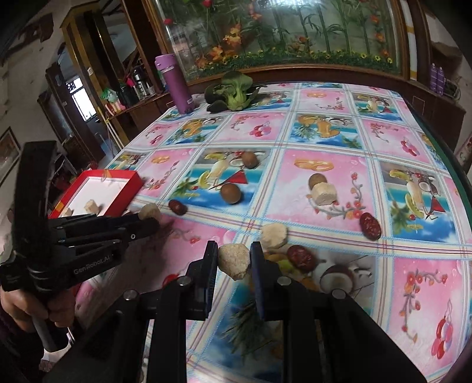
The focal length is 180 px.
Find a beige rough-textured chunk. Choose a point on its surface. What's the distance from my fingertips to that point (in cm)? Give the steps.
Where the fingertips would meet: at (235, 249), depth ~ 12.9 cm
Beige rough-textured chunk: at (233, 255), depth ~ 11.2 cm
Forward = object depth - fingertip depth = 11.2 - 12.9 = -1.7 cm
Right of the fingertips ~ -0.1 cm
Down from the fingertips ~ 0.0 cm
Total distance = sqrt(forward**2 + right**2 + down**2) = sqrt((-1.7)**2 + (-0.1)**2 + 0.0**2) = 1.7 cm
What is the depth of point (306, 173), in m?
0.217
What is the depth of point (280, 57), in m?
0.940
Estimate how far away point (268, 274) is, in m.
0.083
